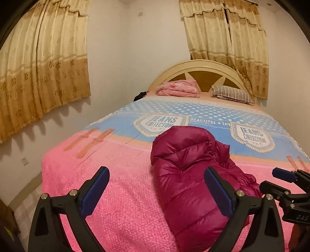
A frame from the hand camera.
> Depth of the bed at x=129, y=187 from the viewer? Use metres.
Maybe 0.29 m.
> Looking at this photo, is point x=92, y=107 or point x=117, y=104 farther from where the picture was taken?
Point x=117, y=104 is the more distant one.
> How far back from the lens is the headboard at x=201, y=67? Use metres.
Roughly 1.55 m from the viewpoint.
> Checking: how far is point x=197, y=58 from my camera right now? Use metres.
The depth is 1.53 m.
